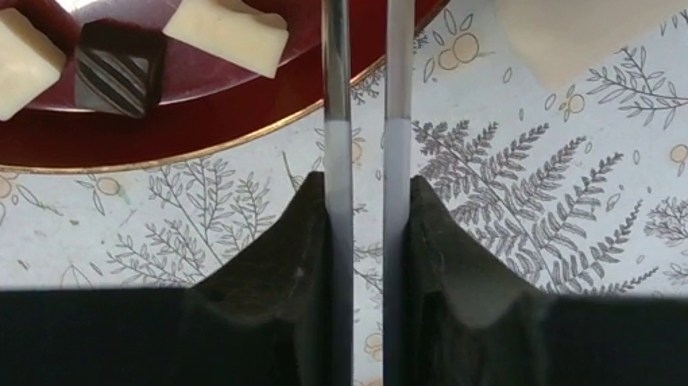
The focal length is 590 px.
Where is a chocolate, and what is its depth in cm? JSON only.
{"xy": [119, 51], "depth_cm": 18.1}
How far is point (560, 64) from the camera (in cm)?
19.5
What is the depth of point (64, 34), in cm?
19.0
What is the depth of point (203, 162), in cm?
22.3
